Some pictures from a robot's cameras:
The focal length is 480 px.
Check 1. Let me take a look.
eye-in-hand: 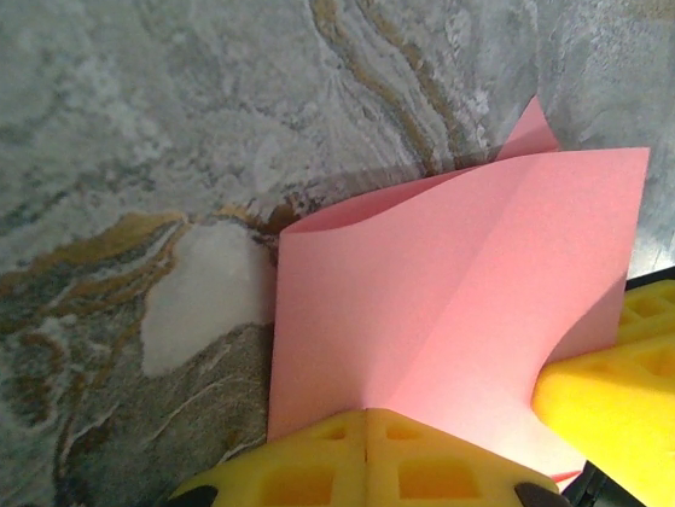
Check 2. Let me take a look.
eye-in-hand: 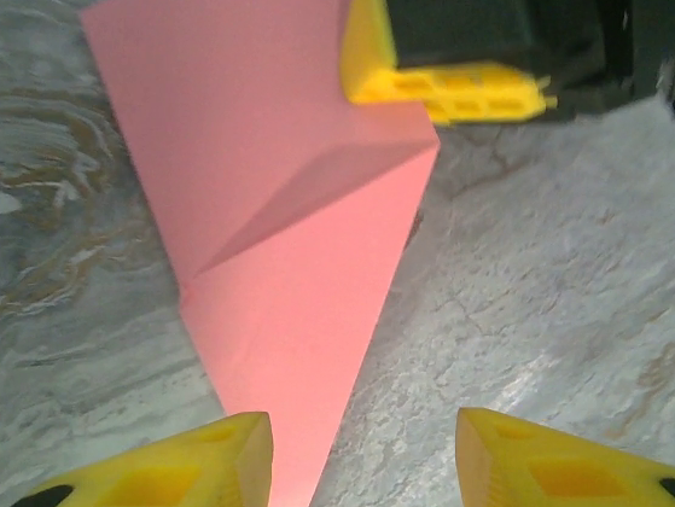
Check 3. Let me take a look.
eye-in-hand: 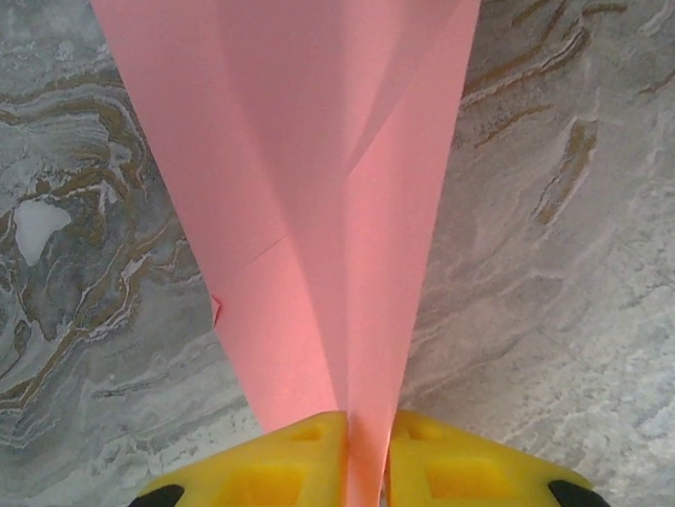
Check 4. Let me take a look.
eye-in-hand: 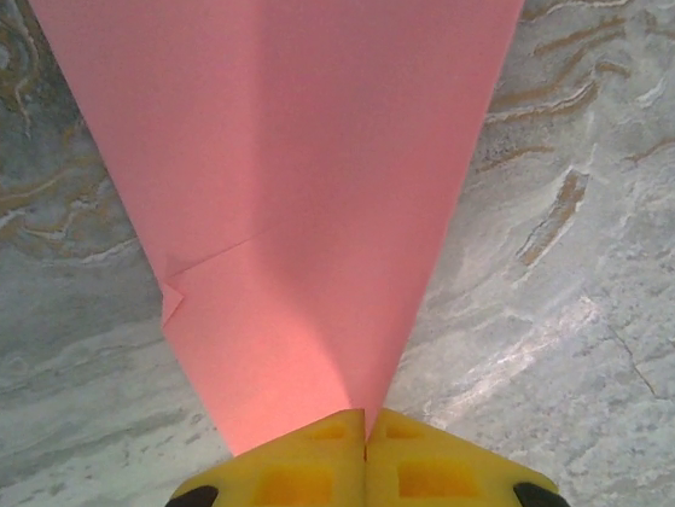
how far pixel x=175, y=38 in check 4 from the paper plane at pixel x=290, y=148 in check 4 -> 30 millimeters
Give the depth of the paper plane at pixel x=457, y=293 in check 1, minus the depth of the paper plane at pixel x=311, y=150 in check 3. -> -22 millimeters
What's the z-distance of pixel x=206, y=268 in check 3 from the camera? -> 129 millimeters
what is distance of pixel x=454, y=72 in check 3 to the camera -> 109 millimeters
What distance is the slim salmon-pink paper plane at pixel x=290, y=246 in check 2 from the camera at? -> 150 millimeters
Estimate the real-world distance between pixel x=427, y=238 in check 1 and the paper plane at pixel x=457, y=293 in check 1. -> 18 millimeters
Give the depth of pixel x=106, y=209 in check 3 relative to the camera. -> 139 millimeters
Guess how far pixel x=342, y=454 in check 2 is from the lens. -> 166 millimeters
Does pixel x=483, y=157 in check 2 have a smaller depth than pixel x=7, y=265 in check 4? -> no
